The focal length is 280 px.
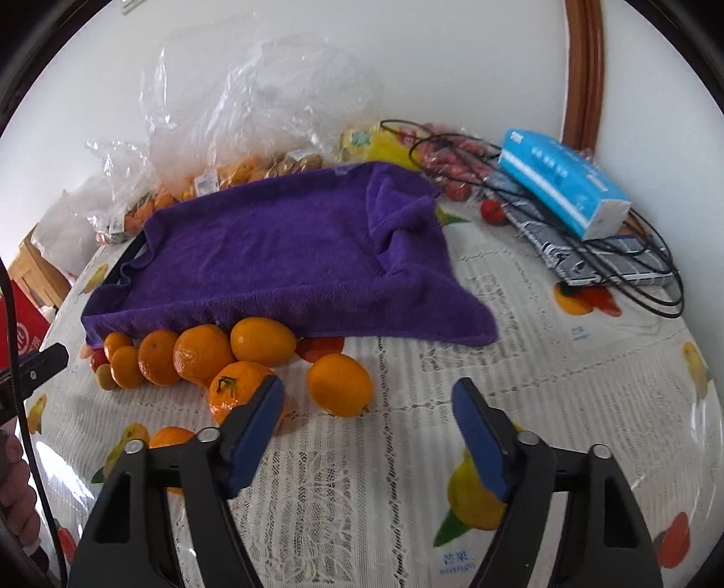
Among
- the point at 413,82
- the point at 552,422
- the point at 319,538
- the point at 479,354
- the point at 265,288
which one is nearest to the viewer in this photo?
the point at 319,538

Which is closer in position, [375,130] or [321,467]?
[321,467]

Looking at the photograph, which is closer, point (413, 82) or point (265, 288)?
point (265, 288)

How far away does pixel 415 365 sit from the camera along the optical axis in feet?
0.544

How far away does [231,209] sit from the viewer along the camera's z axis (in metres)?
0.310

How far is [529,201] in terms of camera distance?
257mm

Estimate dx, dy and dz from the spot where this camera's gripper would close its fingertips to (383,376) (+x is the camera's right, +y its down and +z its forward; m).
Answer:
(0.008, 0.005, 0.034)

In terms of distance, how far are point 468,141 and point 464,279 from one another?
239 mm

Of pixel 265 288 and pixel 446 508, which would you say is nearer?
pixel 446 508

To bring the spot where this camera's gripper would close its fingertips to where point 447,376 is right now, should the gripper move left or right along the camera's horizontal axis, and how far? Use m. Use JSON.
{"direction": "right", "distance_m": 0.047}

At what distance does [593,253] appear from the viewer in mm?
191

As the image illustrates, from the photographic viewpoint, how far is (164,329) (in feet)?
0.544

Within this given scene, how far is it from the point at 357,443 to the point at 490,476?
8.5 centimetres

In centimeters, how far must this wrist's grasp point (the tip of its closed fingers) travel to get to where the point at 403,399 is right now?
3.4

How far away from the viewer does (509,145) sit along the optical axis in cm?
26.3

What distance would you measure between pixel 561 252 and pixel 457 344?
0.436 feet

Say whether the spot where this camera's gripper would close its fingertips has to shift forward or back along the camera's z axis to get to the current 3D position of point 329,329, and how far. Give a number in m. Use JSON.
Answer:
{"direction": "forward", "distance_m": 0.047}

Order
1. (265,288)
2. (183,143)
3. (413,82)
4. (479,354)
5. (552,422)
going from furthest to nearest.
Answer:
(413,82) > (183,143) > (265,288) > (479,354) > (552,422)

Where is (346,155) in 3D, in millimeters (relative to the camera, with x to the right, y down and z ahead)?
(-25, -187, 306)

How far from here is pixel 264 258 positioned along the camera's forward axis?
241 mm

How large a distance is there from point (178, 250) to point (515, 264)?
0.359 metres

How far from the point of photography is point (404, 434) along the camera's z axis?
138 millimetres

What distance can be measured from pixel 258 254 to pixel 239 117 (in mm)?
201

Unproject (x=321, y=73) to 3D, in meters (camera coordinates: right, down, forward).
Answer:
(-0.051, -0.260, 0.225)

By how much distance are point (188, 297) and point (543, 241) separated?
326 millimetres

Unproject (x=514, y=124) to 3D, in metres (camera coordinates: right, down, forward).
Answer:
(0.274, -0.343, 0.383)

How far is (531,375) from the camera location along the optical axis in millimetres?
150
